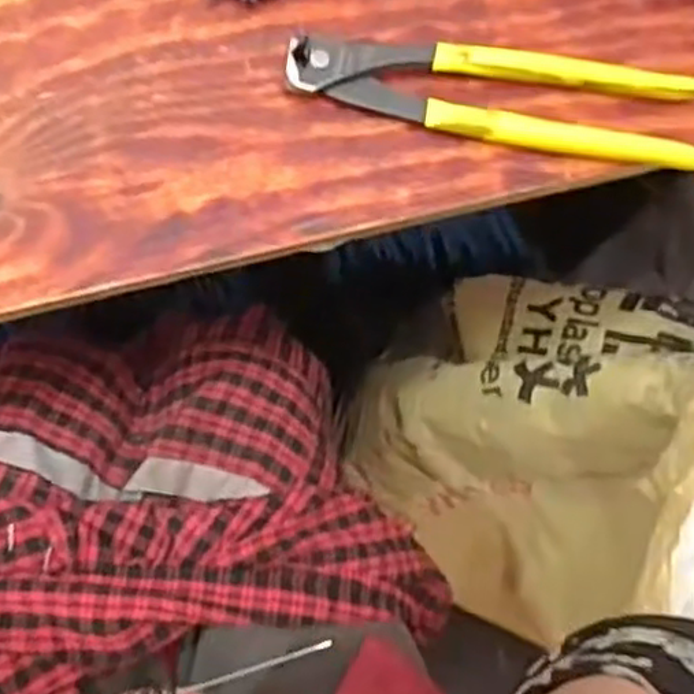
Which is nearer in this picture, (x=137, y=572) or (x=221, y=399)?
(x=137, y=572)

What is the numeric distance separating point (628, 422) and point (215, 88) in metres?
0.392

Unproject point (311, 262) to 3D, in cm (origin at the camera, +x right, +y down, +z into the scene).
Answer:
(-4.2, -10.2, 100.1)

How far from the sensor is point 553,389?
2.243ft

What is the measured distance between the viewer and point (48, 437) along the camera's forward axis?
577 millimetres

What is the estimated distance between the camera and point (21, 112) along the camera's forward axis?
0.392 m

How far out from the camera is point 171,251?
1.258ft

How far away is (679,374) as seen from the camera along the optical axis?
1.936 ft

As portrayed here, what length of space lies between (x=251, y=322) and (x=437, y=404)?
229 millimetres

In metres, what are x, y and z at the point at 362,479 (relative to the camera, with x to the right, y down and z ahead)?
(0.016, 0.142, 0.953)

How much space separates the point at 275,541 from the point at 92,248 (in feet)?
0.783

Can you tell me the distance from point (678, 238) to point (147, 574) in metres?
0.868

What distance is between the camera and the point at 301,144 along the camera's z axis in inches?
15.75

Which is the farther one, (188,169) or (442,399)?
(442,399)

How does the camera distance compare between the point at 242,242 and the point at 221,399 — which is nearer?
the point at 242,242

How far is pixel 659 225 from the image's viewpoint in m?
1.137

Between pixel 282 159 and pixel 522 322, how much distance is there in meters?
0.521

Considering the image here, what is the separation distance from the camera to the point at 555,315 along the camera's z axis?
848 mm

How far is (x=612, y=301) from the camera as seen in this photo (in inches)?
32.65

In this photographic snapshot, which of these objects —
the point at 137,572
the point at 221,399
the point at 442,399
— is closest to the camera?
the point at 137,572

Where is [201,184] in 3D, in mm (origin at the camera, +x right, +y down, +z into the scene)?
(-68, -77, 392)

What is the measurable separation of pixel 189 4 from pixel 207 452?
29.7 centimetres

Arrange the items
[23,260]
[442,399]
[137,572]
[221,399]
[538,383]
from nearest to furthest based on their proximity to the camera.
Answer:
1. [23,260]
2. [137,572]
3. [221,399]
4. [538,383]
5. [442,399]
